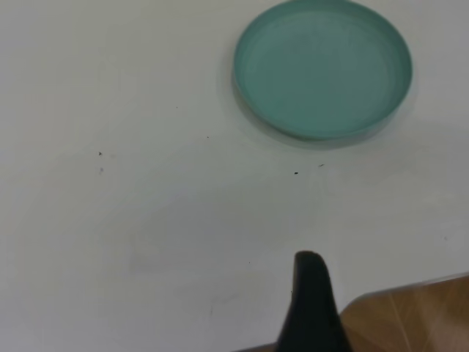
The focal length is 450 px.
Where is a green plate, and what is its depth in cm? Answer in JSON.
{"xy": [323, 67], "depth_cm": 52.6}
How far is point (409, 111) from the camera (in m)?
0.502
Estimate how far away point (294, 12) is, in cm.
55.4
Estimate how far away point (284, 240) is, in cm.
44.2
